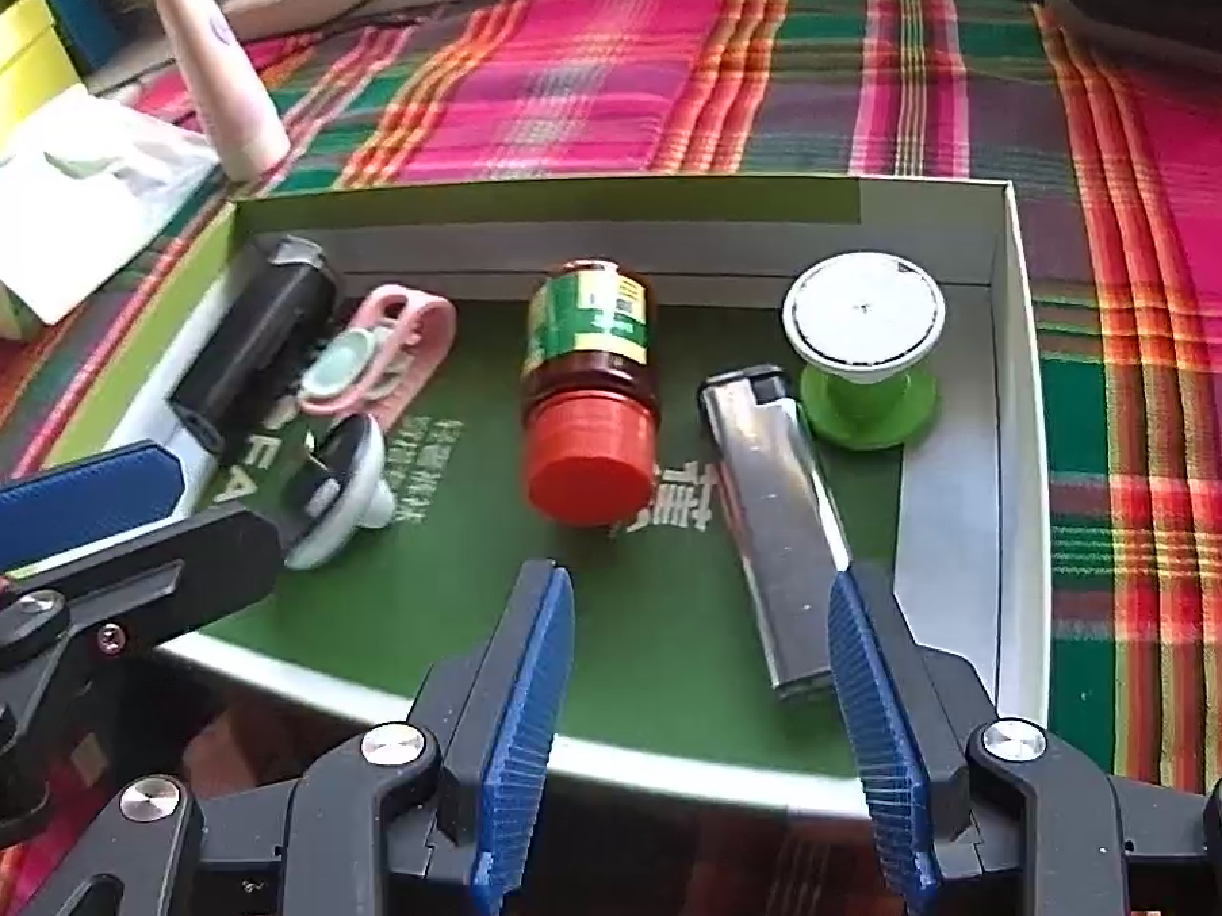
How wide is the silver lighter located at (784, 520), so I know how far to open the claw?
2.2 cm

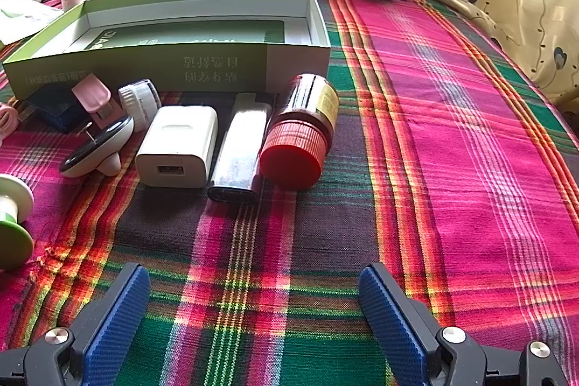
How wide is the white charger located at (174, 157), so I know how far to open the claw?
3.3 cm

